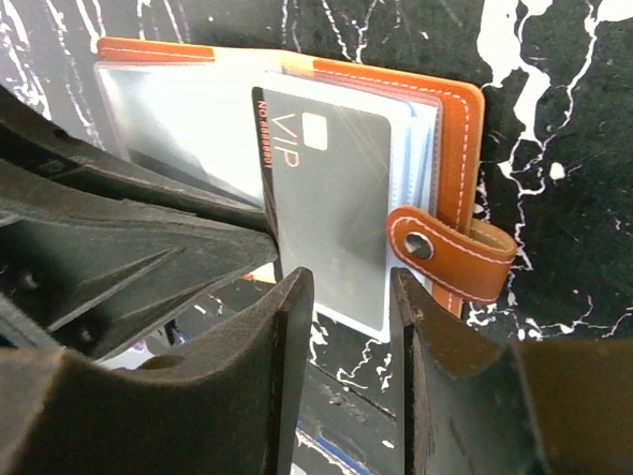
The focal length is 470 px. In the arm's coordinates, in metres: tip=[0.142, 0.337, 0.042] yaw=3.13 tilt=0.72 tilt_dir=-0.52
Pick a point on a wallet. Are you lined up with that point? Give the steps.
Wallet: pixel (457, 250)
Where the gripper would land if lowered straight down: (373, 257)
Offset right in the image ≈ 0.032 m
Offset up in the image ≈ 0.017 m
Image right, in the arm's axes = (cos(yaw), sin(yaw)) = (cos(3.13), sin(3.13)) = (-1.000, 0.012)
Image up, in the arm's axes = (-sin(yaw), cos(yaw)) = (-0.012, -1.000)
Move = offset right × image right + offset up × image up = 0.032 × (-1.000, 0.012) + 0.017 × (-0.012, -1.000) = (-0.032, -0.017) m
New position = tip + move = (0.142, 0.337) + (-0.032, -0.017) = (0.110, 0.320) m
Length of the move = √((-0.032)² + (-0.017)²) = 0.036 m
Lined up (within 0.02 m)? 0.036 ≥ 0.02, so no
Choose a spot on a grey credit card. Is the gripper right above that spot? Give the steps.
Grey credit card: pixel (325, 125)
Where the gripper would land if lowered straight down: (373, 257)
Offset right in the image ≈ -0.017 m
Offset up in the image ≈ 0.044 m
Image right, in the arm's axes = (cos(yaw), sin(yaw)) = (cos(3.13), sin(3.13)) = (-1.000, 0.012)
Image up, in the arm's axes = (-sin(yaw), cos(yaw)) = (-0.012, -1.000)
Move = offset right × image right + offset up × image up = -0.017 × (-1.000, 0.012) + 0.044 × (-0.012, -1.000) = (0.016, -0.044) m
New position = tip + move = (0.142, 0.337) + (0.016, -0.044) = (0.158, 0.293) m
Length of the move = √(0.016² + (-0.044)²) = 0.047 m
Lined up (within 0.02 m)? 0.047 ≥ 0.02, so no
